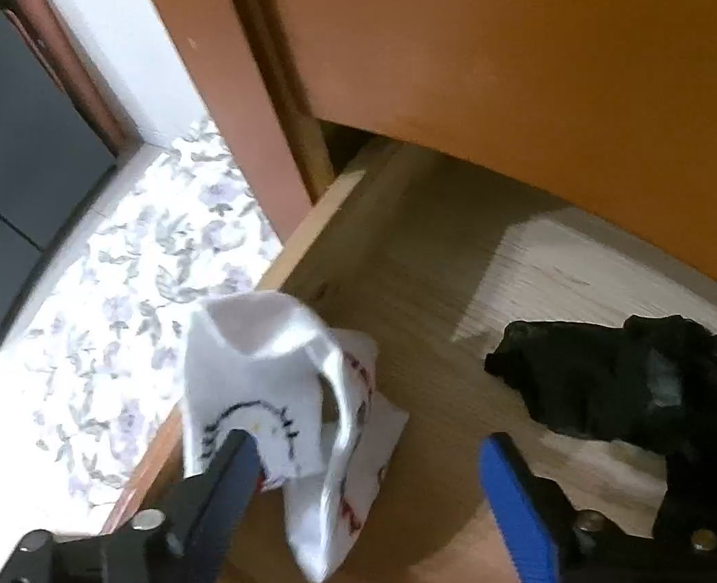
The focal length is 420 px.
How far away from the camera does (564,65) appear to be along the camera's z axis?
0.08 m

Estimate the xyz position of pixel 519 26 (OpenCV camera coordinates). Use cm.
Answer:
(3.5, -6.0, 7.5)

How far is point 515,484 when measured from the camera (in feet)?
0.28

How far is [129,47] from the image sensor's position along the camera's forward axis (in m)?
0.86

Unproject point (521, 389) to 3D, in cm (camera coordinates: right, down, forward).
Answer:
(7.1, 4.2, 17.0)

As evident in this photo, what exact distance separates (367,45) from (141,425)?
423mm

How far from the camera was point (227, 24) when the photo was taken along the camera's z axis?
0.11 m

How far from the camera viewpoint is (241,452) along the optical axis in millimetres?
99

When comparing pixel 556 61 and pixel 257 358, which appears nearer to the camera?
pixel 556 61

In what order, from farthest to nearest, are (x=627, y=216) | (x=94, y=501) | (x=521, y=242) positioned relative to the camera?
(x=94, y=501)
(x=521, y=242)
(x=627, y=216)

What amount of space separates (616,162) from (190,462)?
158 millimetres

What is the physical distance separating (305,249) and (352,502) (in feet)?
0.33

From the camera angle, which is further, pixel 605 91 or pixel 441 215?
pixel 441 215

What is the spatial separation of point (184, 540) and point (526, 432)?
15.7 centimetres

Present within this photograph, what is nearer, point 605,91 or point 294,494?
point 605,91

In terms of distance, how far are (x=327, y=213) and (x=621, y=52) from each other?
125 mm

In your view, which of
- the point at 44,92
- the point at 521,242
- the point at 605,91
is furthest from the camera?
the point at 44,92

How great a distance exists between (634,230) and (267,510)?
0.18 metres

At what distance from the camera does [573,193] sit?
10.7 centimetres

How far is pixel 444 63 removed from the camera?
9.7cm

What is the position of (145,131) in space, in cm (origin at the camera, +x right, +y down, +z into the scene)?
(-75.6, -58.5, 128.7)

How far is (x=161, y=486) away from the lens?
0.13 metres

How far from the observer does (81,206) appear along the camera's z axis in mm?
1238
